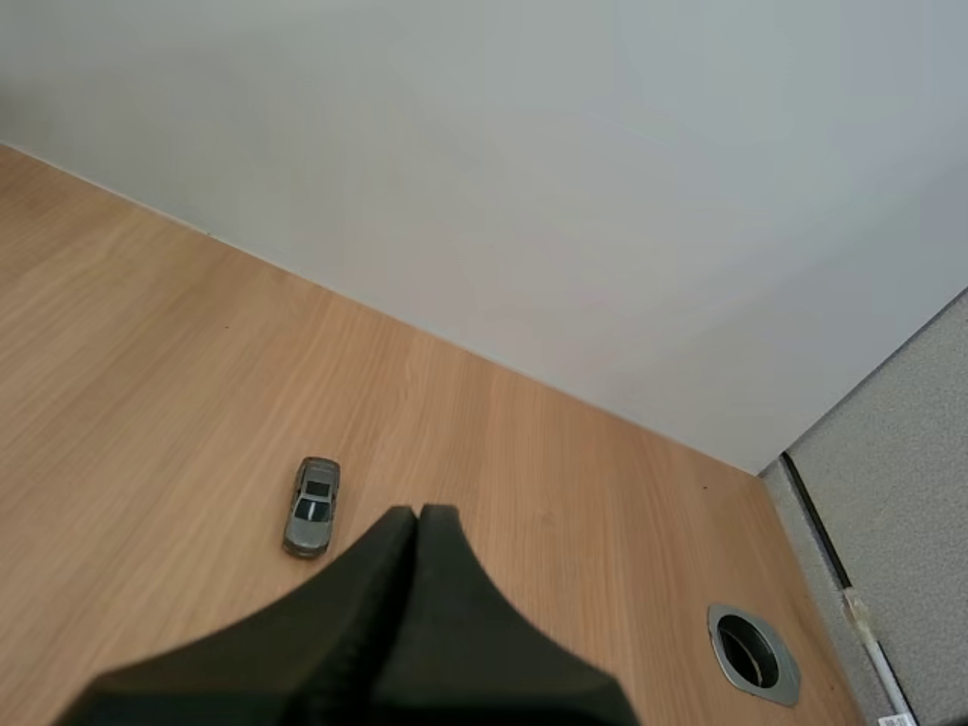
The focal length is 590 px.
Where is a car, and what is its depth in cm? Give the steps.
Position in the image: (318, 480)
Edges: (303, 557), (323, 458)
Apparent size = √((323 − 303)² + (557 − 458)²) = 101 px
Real size ≈ 6.3 cm
Depth = focal length × real size / apparent size = 590 × 6.3 / 101 = 36.8 cm
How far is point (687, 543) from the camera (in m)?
0.509
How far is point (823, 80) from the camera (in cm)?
40.9
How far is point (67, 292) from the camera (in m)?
0.403
